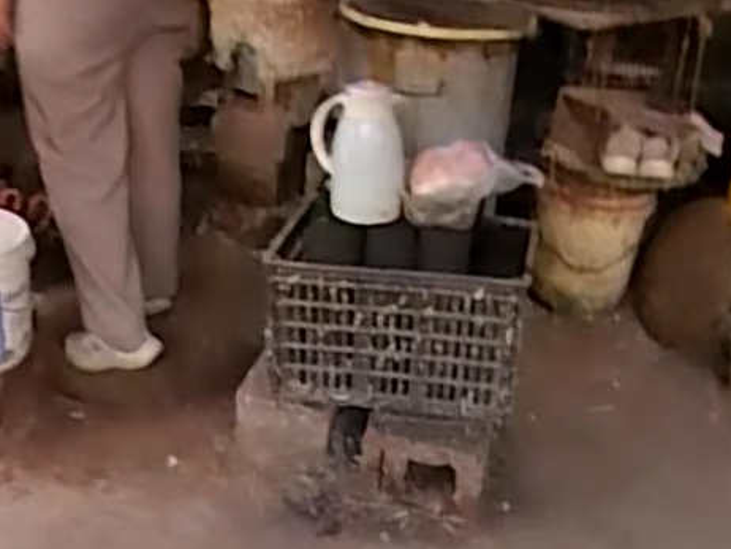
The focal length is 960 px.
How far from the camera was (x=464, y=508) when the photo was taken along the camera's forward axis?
1813mm

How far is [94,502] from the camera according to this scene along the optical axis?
6.332ft

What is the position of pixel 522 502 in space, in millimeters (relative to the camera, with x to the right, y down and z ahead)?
(329, 477, 1972)

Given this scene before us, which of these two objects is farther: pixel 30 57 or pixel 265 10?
pixel 265 10

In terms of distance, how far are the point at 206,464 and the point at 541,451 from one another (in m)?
0.736

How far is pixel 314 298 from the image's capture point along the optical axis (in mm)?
1758

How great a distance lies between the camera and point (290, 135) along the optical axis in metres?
2.710

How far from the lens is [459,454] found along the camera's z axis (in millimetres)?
1790

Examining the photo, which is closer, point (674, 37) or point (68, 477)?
point (68, 477)

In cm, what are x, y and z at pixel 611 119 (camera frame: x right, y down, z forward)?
(54.6, -34.4, 211.4)

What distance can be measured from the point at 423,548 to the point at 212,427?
53.5 centimetres

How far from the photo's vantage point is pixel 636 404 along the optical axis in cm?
220.1

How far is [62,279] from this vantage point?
2.560 meters

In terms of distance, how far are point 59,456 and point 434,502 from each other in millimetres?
786

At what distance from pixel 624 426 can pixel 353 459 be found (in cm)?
68.2

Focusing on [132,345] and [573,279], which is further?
[573,279]

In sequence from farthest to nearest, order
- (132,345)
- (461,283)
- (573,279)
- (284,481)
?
(573,279) → (132,345) → (284,481) → (461,283)

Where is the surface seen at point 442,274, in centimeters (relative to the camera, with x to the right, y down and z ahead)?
(13.7, 0.0, 170.6)

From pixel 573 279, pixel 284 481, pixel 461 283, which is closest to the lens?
pixel 461 283

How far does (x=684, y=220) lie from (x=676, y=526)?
0.762 metres

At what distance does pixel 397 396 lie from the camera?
5.951 feet

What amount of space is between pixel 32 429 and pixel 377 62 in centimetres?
105.0

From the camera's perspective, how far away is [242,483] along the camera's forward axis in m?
1.940
